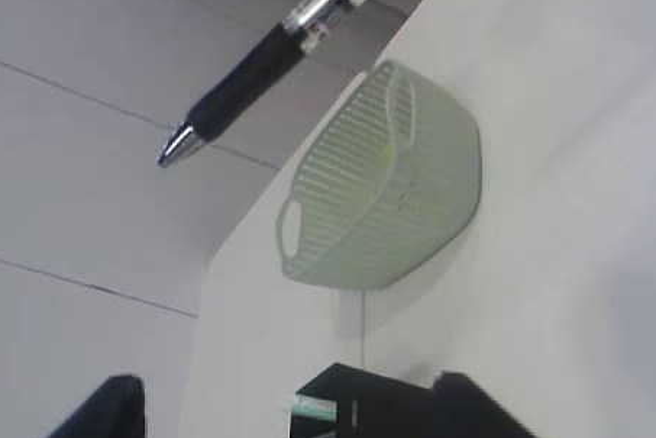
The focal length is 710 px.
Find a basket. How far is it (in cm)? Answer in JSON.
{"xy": [384, 189], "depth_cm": 54.5}
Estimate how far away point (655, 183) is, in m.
0.422
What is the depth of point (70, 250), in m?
1.248
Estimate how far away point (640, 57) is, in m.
0.466
